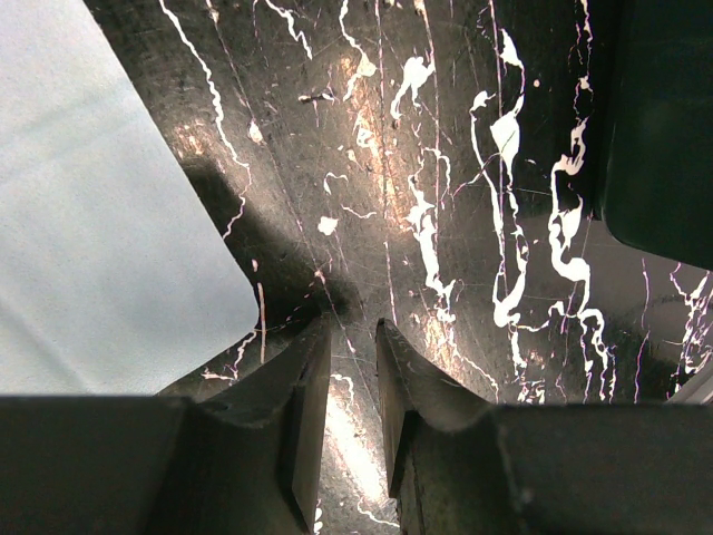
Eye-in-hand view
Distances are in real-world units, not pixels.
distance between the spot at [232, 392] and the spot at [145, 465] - 5.3 centimetres
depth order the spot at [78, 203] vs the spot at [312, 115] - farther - the spot at [312, 115]
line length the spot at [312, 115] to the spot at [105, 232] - 6.5 centimetres
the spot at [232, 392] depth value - 8.2 centimetres
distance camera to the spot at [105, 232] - 11.1 centimetres
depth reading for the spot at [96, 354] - 11.9 centimetres
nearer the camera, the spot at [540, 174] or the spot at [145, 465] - the spot at [145, 465]
